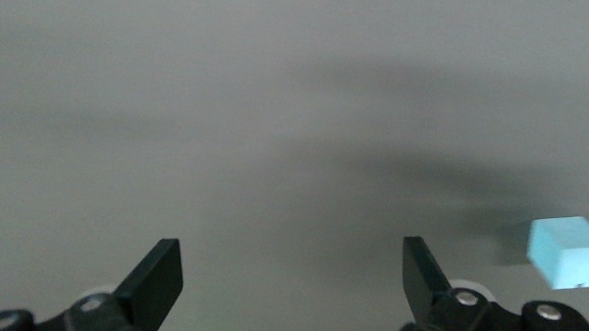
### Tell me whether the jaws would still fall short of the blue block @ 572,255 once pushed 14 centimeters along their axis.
yes

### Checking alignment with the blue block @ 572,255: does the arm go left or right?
right

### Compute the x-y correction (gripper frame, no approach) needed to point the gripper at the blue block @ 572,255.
right 30.6 centimeters, then down 12.1 centimeters

